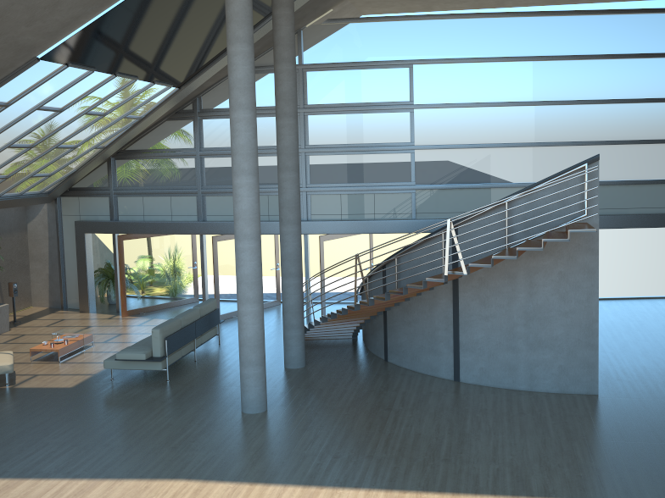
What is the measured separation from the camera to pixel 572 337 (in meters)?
11.3

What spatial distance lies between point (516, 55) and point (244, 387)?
958 centimetres

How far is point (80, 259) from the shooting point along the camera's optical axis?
18.8 meters

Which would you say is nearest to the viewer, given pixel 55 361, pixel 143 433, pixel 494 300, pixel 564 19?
pixel 143 433

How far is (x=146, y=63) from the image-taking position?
1355 centimetres

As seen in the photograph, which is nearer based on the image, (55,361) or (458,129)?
(55,361)

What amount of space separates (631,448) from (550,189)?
12.7 feet

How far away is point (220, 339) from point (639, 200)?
31.3 feet

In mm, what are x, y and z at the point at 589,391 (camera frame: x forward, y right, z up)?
(11340, 3906, -2168)

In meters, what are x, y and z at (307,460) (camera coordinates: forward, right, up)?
(9.32, -0.30, -2.59)

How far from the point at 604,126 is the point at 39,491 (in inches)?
514

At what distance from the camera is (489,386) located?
1191cm

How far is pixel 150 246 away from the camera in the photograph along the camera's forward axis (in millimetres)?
18694

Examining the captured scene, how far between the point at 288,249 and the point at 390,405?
11.1ft

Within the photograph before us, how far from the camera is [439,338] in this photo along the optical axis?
1238 centimetres

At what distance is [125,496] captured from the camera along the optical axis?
8.53 m

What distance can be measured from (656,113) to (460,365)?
26.3 feet

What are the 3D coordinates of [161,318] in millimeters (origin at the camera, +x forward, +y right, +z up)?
(18015, -4027, -1626)

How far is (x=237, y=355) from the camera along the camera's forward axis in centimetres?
1438

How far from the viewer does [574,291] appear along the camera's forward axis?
11202 mm

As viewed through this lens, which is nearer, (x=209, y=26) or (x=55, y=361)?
(x=209, y=26)

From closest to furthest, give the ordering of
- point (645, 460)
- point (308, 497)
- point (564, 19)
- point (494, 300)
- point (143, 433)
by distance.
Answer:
point (308, 497)
point (645, 460)
point (143, 433)
point (494, 300)
point (564, 19)

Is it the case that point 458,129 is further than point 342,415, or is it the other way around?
point 458,129
